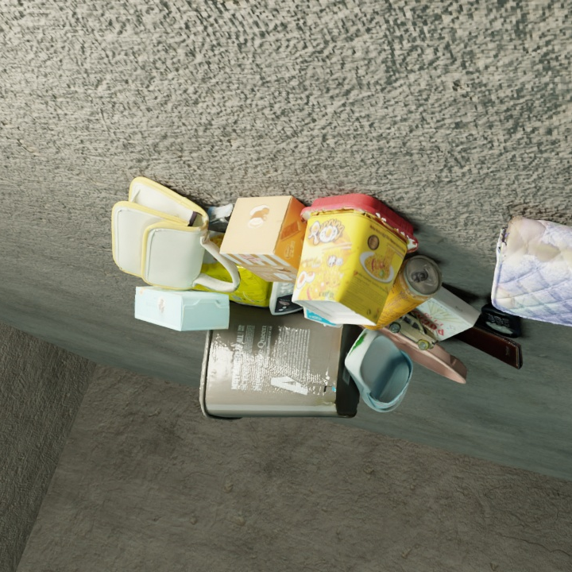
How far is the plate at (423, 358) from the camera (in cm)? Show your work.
Edge pixels: (380, 329), (466, 374)
True size across the line of sight ≈ 16.1 cm
Size in pixels = sqrt((466 - 380)^2 + (374 - 329)^2) = 97 px
Focal length ≈ 730 px
Depth = focal length * true size / size in pixels = 730 * 16.1 / 97 = 121.2 cm
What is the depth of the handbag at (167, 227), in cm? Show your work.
Edge pixels: (111, 214), (239, 278)
True size across the line of sight ≈ 19.3 cm
Size in pixels = sqrt((239 - 111)^2 + (278 - 214)^2) = 143 px
Depth = focal length * true size / size in pixels = 730 * 19.3 / 143 = 98.5 cm
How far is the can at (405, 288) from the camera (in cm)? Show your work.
Edge pixels: (423, 255), (378, 330)
True size across the line of sight ≈ 11.6 cm
Size in pixels = sqrt((423 - 378)^2 + (330 - 255)^2) = 87 px
Depth = focal length * true size / size in pixels = 730 * 11.6 / 87 = 97.3 cm
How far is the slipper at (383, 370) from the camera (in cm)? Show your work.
Edge pixels: (350, 348), (404, 396)
True size across the line of sight ≈ 11.8 cm
Size in pixels = sqrt((404 - 350)^2 + (396 - 348)^2) = 72 px
Depth = focal length * true size / size in pixels = 730 * 11.8 / 72 = 119.6 cm
